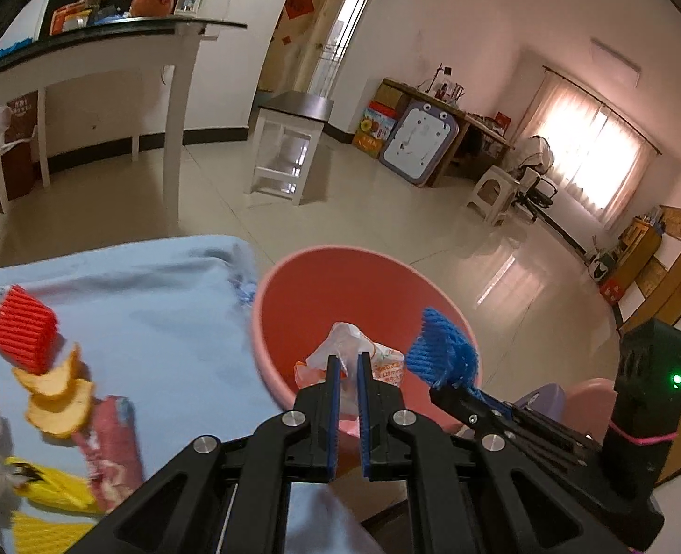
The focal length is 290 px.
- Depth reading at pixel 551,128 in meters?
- 3.33 meters
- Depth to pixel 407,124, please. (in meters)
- 2.16 meters
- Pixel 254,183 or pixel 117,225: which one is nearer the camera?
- Pixel 117,225
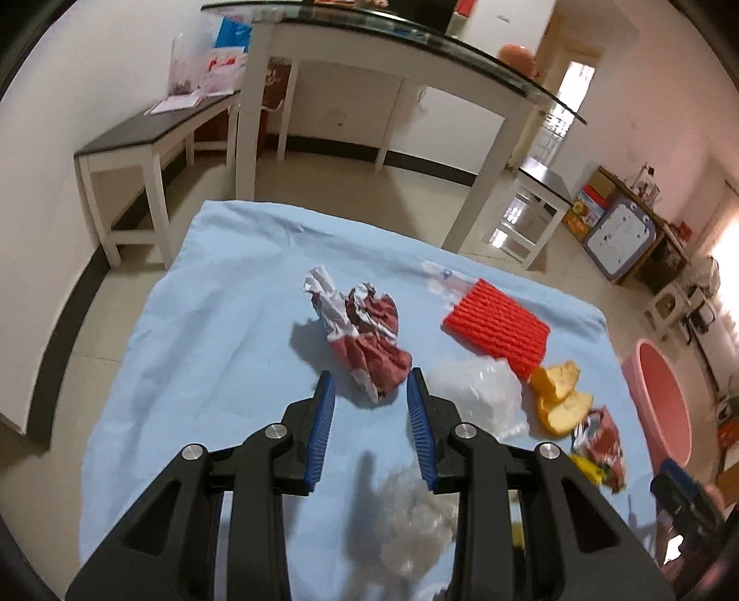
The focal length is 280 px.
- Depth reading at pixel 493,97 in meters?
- 0.46 meters
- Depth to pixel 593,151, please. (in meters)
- 1.68 meters
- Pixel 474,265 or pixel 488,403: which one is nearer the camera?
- Pixel 488,403
